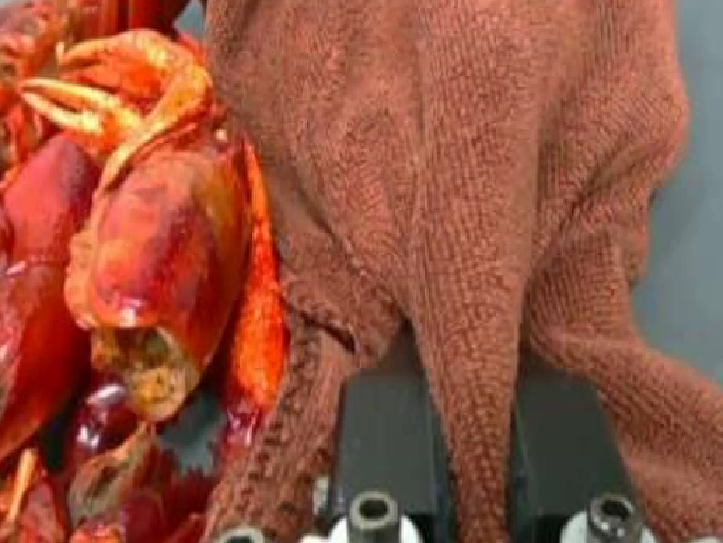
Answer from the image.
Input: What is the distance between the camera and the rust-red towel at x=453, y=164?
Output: 12.4 cm
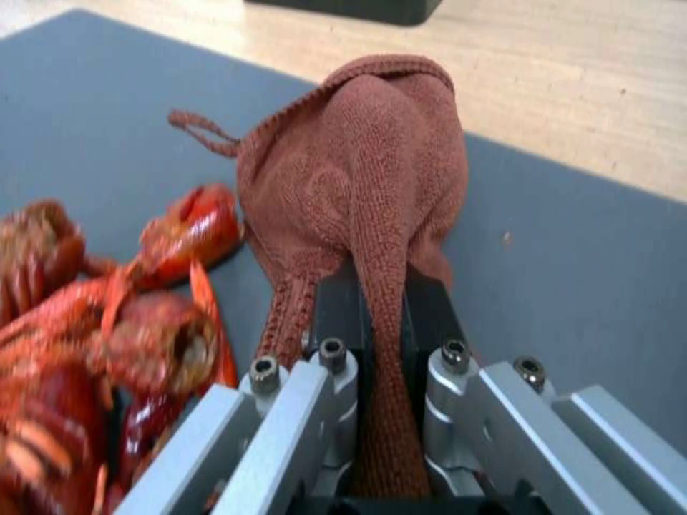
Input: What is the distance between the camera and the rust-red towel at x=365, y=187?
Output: 12.4 cm
